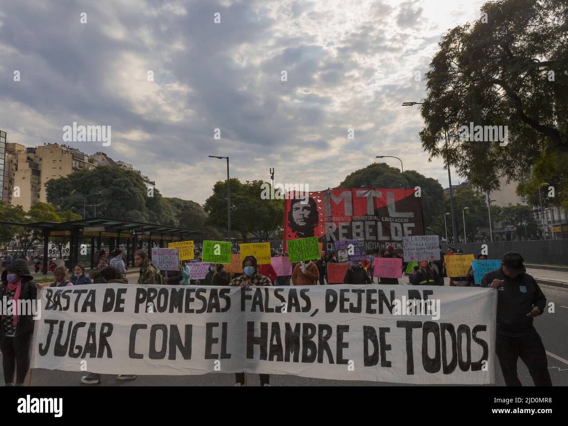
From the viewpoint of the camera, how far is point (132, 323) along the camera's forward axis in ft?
15.8

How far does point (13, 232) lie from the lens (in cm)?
4662

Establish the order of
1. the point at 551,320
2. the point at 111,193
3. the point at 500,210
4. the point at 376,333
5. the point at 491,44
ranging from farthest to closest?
the point at 500,210
the point at 111,193
the point at 491,44
the point at 551,320
the point at 376,333

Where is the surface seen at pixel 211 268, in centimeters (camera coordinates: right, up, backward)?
(-187, -144, -1042)

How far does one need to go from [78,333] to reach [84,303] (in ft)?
1.17

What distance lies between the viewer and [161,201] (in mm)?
74602

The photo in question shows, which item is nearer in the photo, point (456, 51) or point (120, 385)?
point (120, 385)

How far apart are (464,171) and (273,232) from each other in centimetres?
4134

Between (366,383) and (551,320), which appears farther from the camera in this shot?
(551,320)

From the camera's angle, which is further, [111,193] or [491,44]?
[111,193]

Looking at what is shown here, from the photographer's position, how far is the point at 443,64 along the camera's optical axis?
1414 cm

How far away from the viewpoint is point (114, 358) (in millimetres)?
4734

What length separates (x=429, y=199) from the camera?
197 ft

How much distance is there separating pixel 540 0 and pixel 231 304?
45.5 ft

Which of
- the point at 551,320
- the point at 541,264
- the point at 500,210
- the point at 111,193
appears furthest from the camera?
the point at 500,210

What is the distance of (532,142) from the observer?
1409 centimetres

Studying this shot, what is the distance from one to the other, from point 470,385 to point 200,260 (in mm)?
9680

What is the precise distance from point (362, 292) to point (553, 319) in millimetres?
6763

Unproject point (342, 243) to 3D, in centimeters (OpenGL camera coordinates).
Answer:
(170, -88, -1168)

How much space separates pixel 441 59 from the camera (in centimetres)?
1414

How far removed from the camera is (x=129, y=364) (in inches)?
184

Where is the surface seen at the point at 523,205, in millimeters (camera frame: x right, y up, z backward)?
(47094, 1529, -79357)
